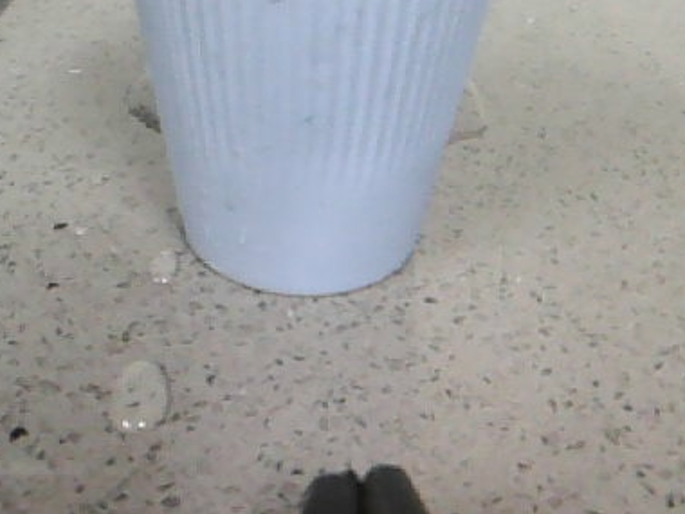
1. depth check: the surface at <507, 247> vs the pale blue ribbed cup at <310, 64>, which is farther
It would be the surface at <507, 247>.
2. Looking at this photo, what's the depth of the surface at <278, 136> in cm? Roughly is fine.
About 17 cm.
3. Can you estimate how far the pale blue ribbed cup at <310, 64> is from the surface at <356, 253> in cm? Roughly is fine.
Straight line: 6 cm.
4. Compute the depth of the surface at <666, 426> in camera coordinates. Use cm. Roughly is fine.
Looks like 19 cm.
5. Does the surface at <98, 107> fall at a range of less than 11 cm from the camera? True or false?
False
